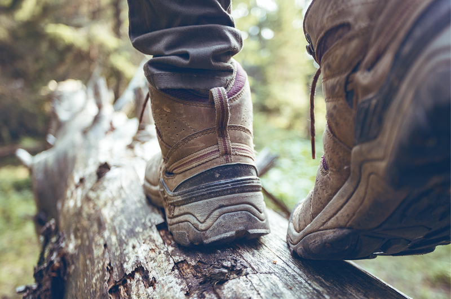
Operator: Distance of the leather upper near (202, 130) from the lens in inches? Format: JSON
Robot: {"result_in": 11.4}
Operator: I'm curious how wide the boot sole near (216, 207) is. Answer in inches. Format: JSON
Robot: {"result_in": 3.6}
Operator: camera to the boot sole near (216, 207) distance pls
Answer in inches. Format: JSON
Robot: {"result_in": 10.6}
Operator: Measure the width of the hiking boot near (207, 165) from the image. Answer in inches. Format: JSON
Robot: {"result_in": 4.1}
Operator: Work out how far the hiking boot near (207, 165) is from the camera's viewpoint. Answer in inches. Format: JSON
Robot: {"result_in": 11.2}
